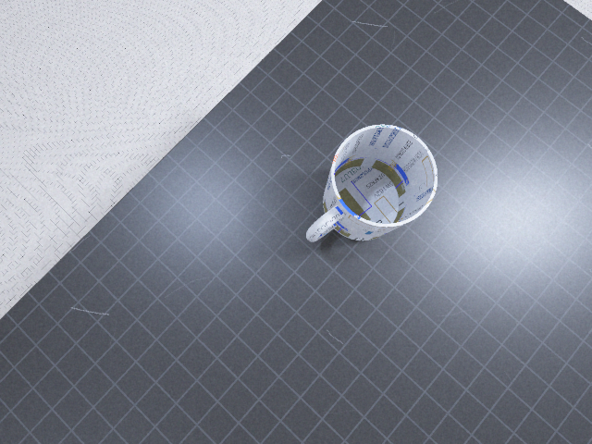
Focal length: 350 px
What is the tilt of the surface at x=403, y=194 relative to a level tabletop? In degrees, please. 90
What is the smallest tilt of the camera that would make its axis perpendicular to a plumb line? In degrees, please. 81
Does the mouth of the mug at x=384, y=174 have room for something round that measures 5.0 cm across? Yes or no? yes
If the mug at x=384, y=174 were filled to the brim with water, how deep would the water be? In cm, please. 8.9
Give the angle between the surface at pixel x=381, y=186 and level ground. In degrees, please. 0
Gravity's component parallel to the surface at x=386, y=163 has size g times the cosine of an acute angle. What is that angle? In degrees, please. 0
